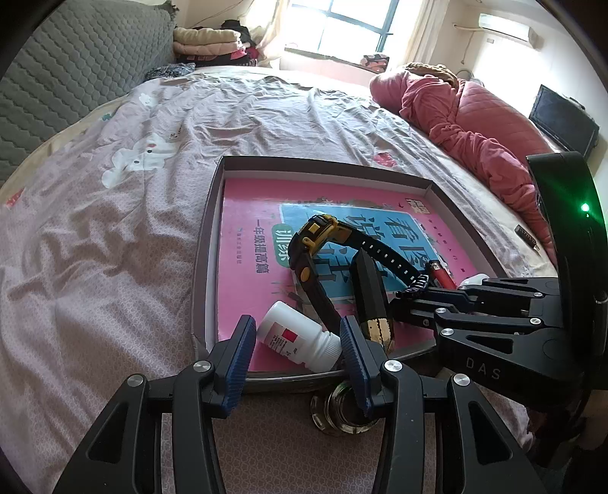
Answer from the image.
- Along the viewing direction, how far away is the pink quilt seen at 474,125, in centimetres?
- 59.8 cm
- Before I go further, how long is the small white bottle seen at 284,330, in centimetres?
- 4.6 cm
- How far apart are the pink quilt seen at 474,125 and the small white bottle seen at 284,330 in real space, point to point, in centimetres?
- 99.3 cm
